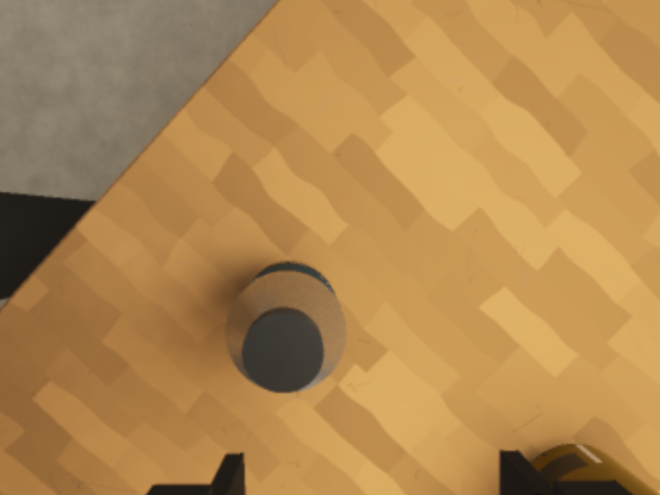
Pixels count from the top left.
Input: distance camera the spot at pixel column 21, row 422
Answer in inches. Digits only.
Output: 11.7
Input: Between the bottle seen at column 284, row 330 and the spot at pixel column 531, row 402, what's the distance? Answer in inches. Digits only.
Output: 7.5
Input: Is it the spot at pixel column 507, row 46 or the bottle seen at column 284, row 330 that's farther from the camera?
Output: spot at pixel column 507, row 46
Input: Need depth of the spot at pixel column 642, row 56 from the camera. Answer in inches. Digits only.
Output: 12.0
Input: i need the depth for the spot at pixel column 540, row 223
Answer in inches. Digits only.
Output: 12.1
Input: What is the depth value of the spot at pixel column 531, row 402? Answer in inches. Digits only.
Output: 12.3
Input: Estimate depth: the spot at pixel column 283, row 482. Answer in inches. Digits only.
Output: 12.1
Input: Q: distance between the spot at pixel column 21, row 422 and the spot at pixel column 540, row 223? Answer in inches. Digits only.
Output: 12.6
